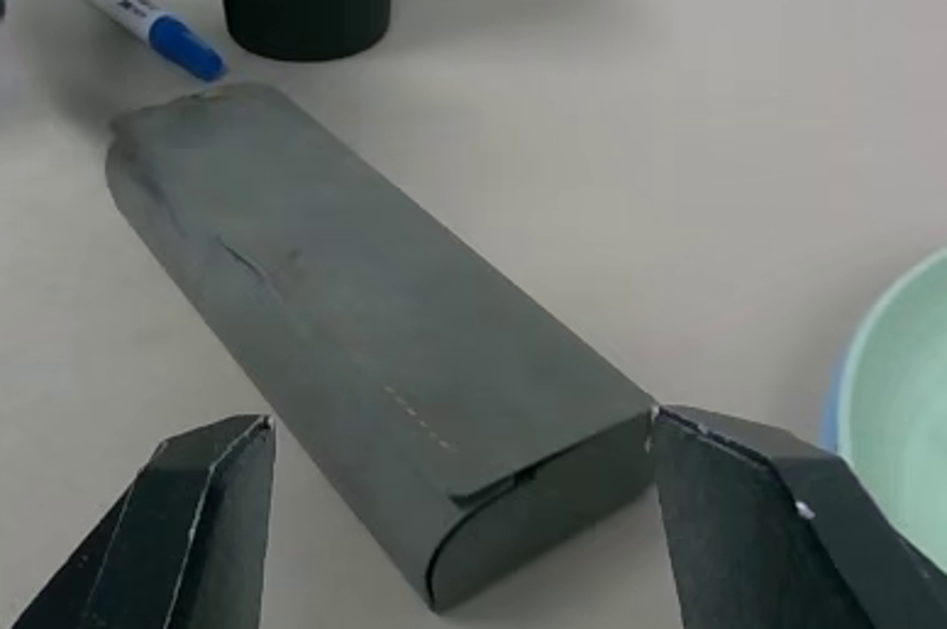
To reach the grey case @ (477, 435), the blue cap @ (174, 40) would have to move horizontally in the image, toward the right.
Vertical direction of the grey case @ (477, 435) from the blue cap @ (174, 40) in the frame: down
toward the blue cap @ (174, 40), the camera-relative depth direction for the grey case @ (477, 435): farther
